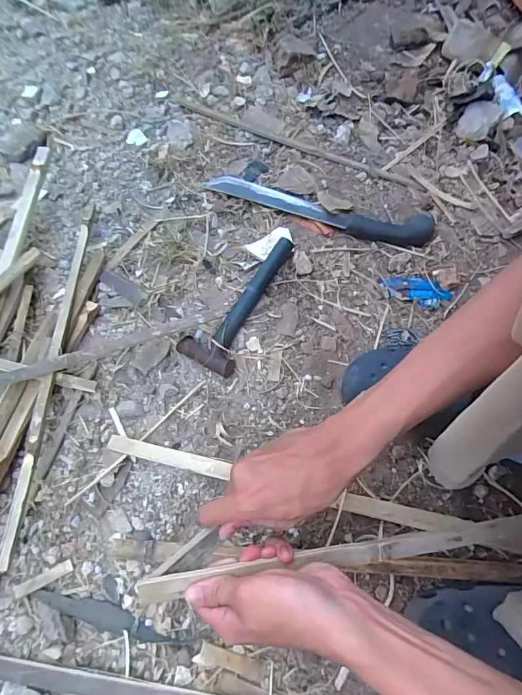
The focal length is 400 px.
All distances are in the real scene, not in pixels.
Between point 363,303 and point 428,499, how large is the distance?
286mm

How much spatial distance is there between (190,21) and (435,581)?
1.142m

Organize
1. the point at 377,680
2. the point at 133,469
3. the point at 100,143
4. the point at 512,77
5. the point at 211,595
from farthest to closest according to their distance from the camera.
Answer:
the point at 512,77, the point at 100,143, the point at 133,469, the point at 211,595, the point at 377,680

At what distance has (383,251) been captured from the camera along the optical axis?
0.663 metres

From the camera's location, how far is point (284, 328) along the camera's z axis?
1.963ft

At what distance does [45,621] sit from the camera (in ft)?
1.450

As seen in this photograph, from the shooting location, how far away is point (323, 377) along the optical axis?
567 mm

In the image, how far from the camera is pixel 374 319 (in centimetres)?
60.6

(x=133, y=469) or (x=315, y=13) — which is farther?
(x=315, y=13)

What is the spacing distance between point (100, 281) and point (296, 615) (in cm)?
51.4

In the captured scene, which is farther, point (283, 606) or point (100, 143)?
point (100, 143)

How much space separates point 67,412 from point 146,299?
0.191 m

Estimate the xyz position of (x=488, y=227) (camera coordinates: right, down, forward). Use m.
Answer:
(0.383, -0.202, 0.680)

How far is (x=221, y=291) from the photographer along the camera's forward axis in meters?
0.622

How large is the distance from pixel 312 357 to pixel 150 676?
41.0cm

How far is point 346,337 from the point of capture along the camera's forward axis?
59.2cm

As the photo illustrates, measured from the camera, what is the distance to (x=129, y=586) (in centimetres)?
45.6

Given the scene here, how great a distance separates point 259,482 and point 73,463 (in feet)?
0.903

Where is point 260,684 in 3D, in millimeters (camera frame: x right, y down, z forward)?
(0, 352, 421)

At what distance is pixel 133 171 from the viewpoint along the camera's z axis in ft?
2.386

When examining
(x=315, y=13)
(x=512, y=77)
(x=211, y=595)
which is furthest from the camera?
(x=315, y=13)

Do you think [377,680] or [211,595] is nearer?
[377,680]

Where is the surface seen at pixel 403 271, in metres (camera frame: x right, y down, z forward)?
(0.228, -0.122, 0.648)
